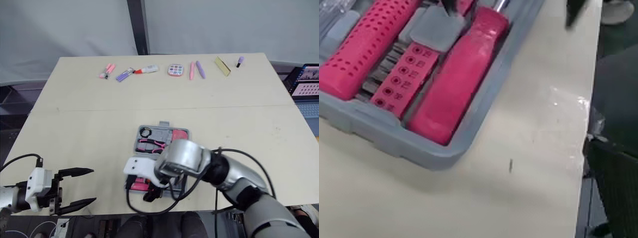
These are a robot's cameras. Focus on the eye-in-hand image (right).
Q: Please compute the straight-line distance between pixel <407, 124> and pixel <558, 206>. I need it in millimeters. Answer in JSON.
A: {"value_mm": 78}
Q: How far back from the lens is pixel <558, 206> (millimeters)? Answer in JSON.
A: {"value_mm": 223}
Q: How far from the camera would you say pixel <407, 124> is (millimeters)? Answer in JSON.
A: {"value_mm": 217}
